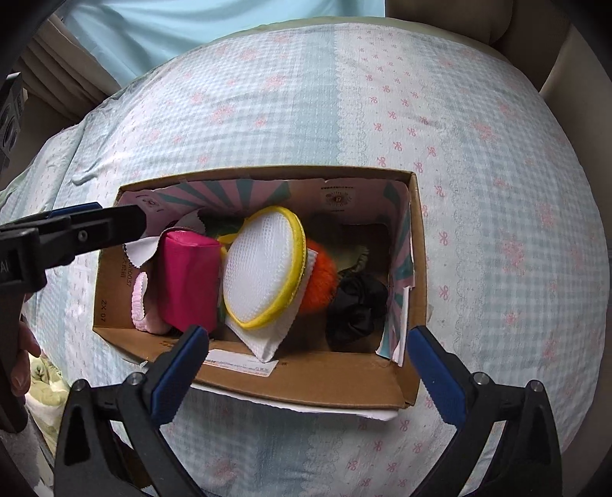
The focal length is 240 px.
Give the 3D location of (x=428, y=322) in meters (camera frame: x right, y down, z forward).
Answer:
(0.127, 0.063, 0.218)

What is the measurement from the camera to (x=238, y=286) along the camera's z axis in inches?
7.79

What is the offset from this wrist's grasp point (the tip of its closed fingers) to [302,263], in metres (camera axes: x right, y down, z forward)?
(-0.004, -0.036, 0.037)

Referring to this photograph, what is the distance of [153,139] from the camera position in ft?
1.159

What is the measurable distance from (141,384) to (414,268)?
16.0 cm

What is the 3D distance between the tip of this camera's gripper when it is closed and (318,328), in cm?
10.5

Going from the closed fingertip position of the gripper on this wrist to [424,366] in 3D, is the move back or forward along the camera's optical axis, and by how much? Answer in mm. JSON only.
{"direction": "back", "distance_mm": 43}

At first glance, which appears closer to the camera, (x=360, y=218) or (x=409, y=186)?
(x=409, y=186)

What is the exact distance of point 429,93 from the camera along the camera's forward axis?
270 millimetres

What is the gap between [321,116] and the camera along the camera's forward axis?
291 mm

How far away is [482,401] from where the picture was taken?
0.050m

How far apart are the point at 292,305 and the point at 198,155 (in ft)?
0.951

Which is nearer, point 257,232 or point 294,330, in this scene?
point 257,232

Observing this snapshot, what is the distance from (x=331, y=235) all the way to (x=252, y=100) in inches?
11.37

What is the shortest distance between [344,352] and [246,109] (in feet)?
1.241

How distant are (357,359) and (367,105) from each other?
335mm

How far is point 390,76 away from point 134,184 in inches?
16.25

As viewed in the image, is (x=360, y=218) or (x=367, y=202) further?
(x=360, y=218)

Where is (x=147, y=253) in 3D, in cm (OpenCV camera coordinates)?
(-15.1, -0.8, 18.5)

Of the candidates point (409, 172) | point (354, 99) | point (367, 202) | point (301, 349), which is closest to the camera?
point (409, 172)

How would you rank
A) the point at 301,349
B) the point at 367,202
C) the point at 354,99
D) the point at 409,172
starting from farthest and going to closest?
1. the point at 354,99
2. the point at 301,349
3. the point at 367,202
4. the point at 409,172

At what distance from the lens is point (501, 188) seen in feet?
0.741

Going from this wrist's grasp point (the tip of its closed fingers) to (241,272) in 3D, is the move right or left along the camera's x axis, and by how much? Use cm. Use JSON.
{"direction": "left", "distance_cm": 5.8}

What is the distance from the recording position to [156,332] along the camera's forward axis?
0.220m

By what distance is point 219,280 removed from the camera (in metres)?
0.225

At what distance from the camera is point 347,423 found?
0.204 meters

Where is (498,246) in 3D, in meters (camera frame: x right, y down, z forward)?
(0.235, -0.019, 0.216)
